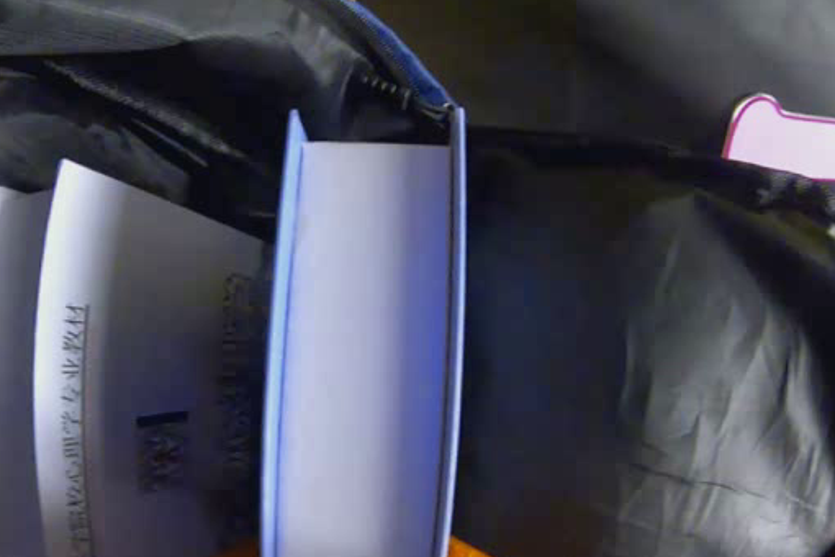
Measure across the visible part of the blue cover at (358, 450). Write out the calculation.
Actual size ≈ 3.3 cm
Edge pixels: (262, 446), (453, 454)
Apparent size = √((453 - 262)² + (454 - 446)²) = 191 px
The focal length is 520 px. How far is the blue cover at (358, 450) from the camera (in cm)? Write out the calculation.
Distance = focal length × actual size / apparent size = 520 × 3.3 / 191 = 9.0 cm
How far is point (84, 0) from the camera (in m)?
0.092
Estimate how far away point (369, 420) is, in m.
0.088
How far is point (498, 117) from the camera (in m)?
0.519
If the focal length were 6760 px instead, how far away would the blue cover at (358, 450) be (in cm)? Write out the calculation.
Distance = focal length × actual size / apparent size = 6760 × 3.3 / 191 = 116.8 cm
